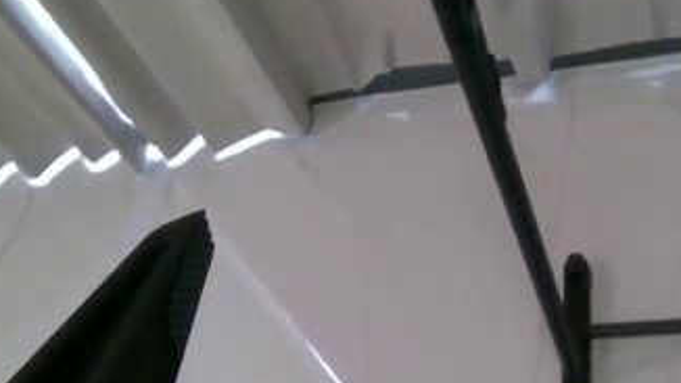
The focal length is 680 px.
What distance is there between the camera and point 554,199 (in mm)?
1106

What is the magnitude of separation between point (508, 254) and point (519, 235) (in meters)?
0.405

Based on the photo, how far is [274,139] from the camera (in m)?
1.554

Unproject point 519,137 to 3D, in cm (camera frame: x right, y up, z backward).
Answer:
(33.4, 10.0, -124.0)

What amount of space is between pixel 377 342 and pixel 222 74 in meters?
0.716

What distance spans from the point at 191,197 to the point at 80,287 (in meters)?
0.291

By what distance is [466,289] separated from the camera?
3.448ft

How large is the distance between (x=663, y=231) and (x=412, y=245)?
1.347 feet

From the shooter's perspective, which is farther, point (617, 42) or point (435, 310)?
point (617, 42)

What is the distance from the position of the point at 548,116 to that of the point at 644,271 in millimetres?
412

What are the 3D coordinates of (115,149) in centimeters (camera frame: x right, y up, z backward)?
(-53.8, 9.7, -172.6)

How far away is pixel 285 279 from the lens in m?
1.233

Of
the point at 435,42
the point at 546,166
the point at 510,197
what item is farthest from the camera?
the point at 435,42

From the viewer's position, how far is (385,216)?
1.244 metres

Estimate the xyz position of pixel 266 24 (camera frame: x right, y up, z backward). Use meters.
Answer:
(-0.147, 0.342, -1.455)

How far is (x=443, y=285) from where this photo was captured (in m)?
1.076

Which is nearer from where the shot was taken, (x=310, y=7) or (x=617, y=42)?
(x=617, y=42)

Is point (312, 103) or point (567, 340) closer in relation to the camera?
point (567, 340)

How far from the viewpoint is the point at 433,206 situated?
1.216 metres

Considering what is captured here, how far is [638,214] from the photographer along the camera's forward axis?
1013mm

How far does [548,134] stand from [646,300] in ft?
1.352

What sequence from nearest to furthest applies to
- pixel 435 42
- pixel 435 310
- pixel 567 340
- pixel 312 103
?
pixel 567 340 → pixel 435 310 → pixel 435 42 → pixel 312 103

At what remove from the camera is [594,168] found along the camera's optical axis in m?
1.119
